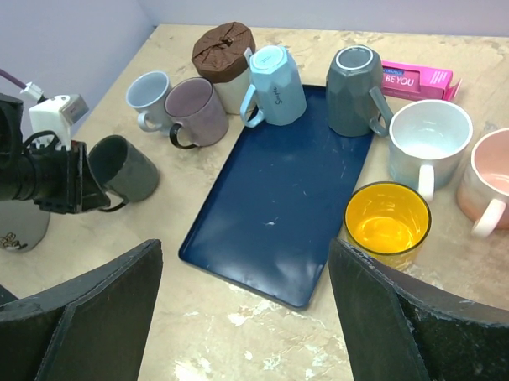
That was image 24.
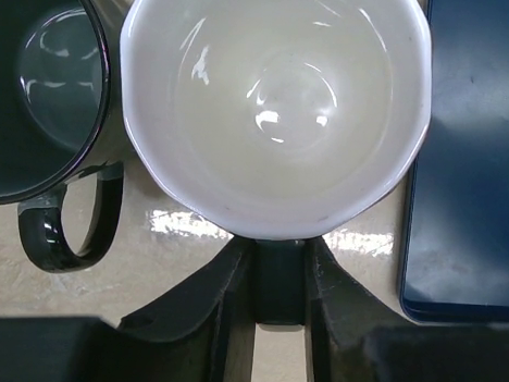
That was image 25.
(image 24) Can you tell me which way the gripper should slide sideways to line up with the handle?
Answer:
Right.
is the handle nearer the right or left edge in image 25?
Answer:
Left.
